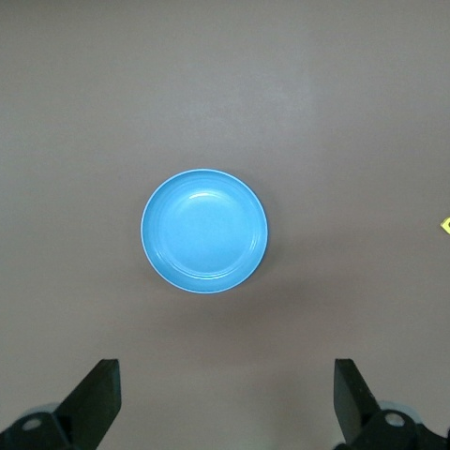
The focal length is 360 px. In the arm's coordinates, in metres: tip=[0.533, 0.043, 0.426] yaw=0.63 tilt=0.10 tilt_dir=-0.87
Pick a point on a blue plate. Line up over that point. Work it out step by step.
Blue plate: at (203, 227)
Spot straight below the gripper: (242, 217)
Error right in the image ≈ -0.063 m
Error up in the image ≈ -0.015 m
Image right, in the arm's axes = (cos(yaw), sin(yaw)) = (cos(0.63), sin(0.63)) = (0.808, 0.589)
Image up, in the arm's axes = (-sin(yaw), cos(yaw)) = (-0.589, 0.808)
Move = error right × image right + error up × image up = -0.063 × (0.808, 0.589) + (-0.015) × (-0.589, 0.808) = (-0.042, -0.049) m
Goal = tip + move = (0.533, 0.043) + (-0.042, -0.049) = (0.491, -0.006) m
Distance to move = √((-0.042)² + (-0.049)²) = 0.065 m
Lined up to begin with (within 0.02 m)? 0.065 ≥ 0.02, so no
